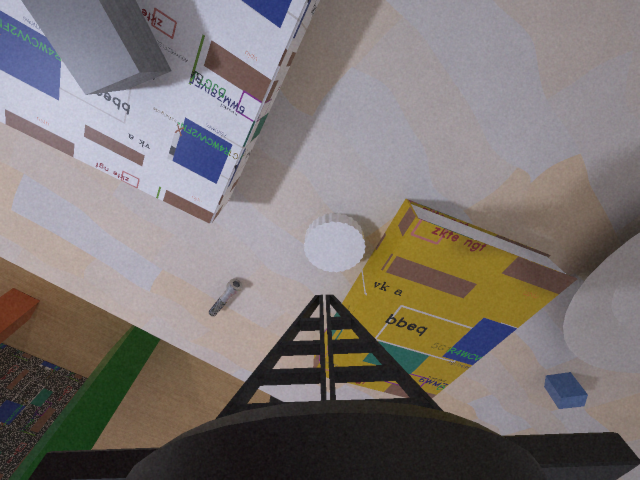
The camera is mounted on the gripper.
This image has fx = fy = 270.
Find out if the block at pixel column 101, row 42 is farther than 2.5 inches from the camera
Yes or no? Yes
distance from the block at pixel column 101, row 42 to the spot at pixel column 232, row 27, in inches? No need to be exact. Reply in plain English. The distance is about 2 inches.
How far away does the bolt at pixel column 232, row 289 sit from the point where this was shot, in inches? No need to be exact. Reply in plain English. 9 inches or so.
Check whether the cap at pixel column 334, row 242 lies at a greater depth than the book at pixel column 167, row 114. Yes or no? Yes
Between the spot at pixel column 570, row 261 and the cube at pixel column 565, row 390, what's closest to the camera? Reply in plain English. That's the spot at pixel column 570, row 261.
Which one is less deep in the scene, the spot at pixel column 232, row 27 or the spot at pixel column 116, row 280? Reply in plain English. The spot at pixel column 232, row 27 is closer to the camera.
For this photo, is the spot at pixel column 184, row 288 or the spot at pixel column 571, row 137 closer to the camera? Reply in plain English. The nearer one is the spot at pixel column 571, row 137.
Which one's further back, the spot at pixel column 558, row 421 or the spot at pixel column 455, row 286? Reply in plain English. It would be the spot at pixel column 558, row 421.
